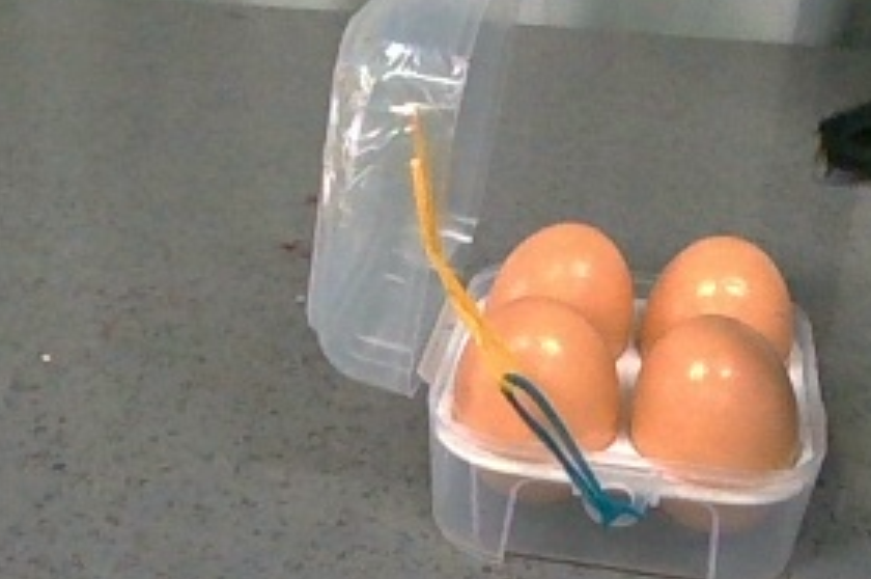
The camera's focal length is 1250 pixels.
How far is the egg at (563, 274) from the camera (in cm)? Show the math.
True span: about 3.6 cm
Opposite edges: (511, 255), (633, 301)
Apparent span = sqrt((633 - 511)^2 + (301 - 255)^2) = 130 px
Depth = focal length * true span / apparent span = 1250 * 3.6 / 130 = 34.6 cm
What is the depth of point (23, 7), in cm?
72.5
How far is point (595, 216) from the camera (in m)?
0.504
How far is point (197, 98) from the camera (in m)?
0.604
